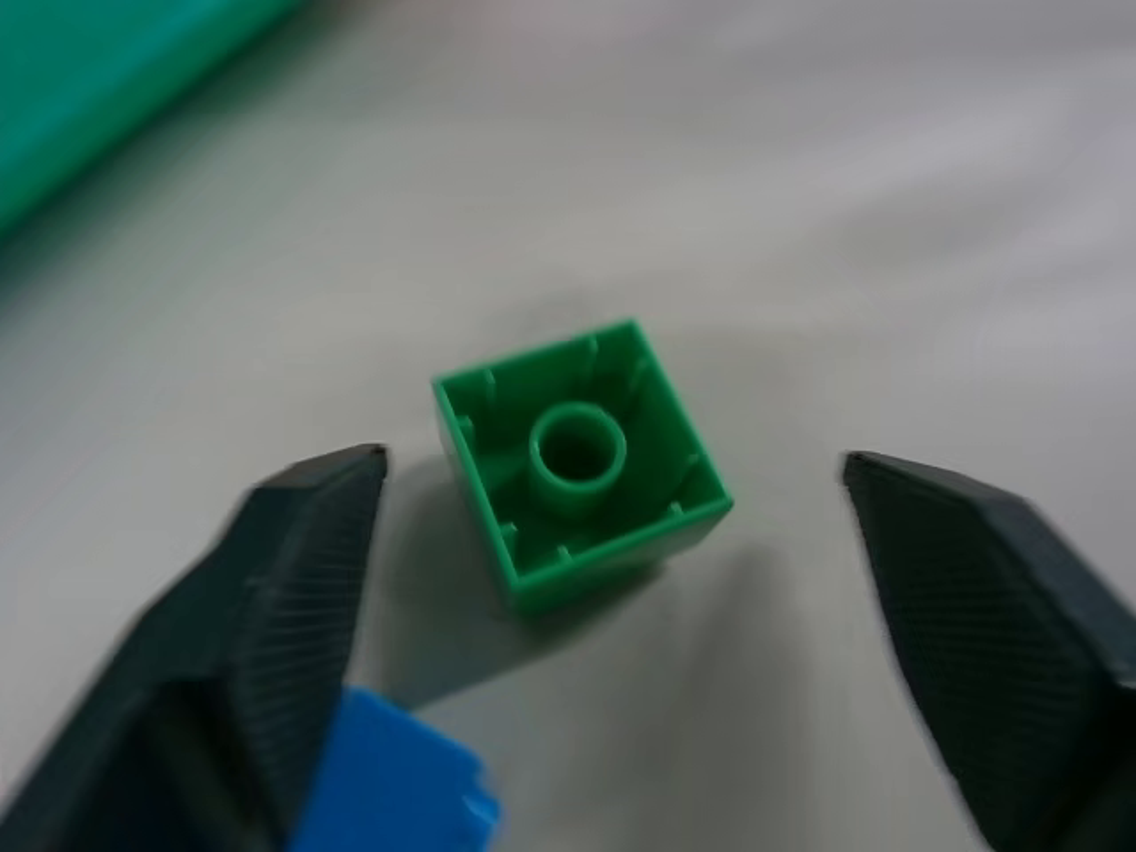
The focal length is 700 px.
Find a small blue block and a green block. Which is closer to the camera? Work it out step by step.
Small blue block: at (396, 788), depth ≈ 8.0 cm
Green block: at (577, 453), depth ≈ 11.1 cm
Compare the depths: 8.0 < 11.1
Answer: small blue block
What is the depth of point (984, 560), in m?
0.071
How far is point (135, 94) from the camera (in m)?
0.132
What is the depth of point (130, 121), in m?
0.136
